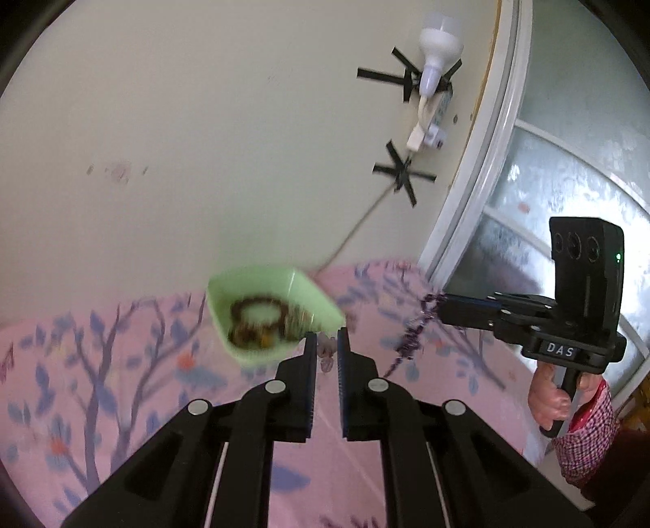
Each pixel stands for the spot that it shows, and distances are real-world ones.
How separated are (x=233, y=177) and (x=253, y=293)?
0.20m

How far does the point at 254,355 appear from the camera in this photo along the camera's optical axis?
0.26 m

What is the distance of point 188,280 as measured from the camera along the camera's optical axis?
0.35 m

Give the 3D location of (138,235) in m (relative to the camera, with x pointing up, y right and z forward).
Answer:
(0.055, -0.252, 0.264)

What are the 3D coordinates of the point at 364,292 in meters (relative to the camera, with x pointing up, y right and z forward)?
(-0.034, 0.083, 0.532)

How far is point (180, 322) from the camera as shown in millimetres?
328

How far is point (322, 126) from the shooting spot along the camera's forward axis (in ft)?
1.08

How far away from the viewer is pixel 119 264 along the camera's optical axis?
264 mm

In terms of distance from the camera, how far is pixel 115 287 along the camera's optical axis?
276mm

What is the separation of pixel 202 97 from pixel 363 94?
250mm

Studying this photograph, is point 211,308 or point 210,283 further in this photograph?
point 210,283

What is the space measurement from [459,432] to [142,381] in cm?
32.7

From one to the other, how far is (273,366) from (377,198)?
14.59 inches

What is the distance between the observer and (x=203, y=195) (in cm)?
29.4

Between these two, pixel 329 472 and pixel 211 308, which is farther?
pixel 211 308

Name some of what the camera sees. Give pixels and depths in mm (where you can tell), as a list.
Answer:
- dark beaded bracelet (256, 309)
- pink bedsheet (122, 405)
- green tray (280, 284): 432 mm

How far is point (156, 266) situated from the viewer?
1.005ft

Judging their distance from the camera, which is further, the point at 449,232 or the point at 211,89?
the point at 449,232
